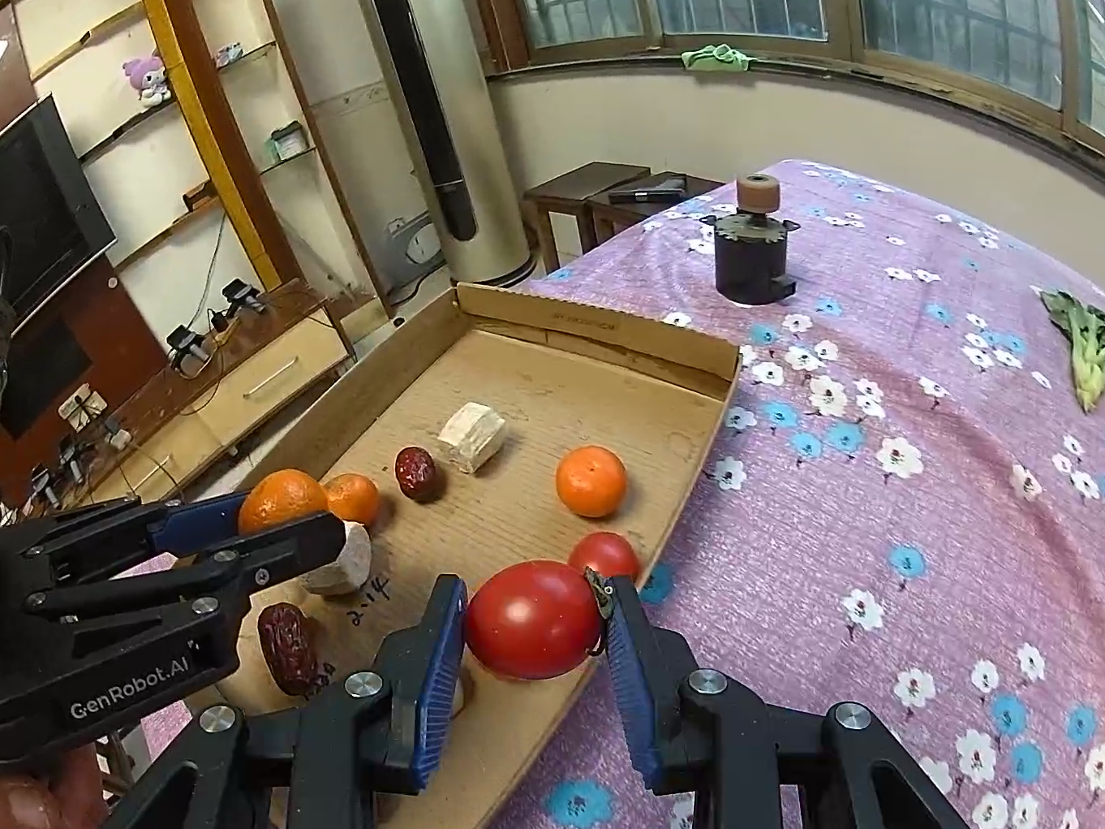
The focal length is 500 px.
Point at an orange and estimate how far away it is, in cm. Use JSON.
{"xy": [591, 474], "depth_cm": 22.5}
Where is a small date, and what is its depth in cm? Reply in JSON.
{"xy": [285, 632], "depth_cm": 19.6}
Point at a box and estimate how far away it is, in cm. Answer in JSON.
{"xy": [573, 375], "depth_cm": 30.8}
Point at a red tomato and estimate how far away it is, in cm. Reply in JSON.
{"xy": [533, 620], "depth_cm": 10.5}
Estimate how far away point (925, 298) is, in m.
0.30
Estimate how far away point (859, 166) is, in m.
0.90
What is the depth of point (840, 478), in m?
0.22
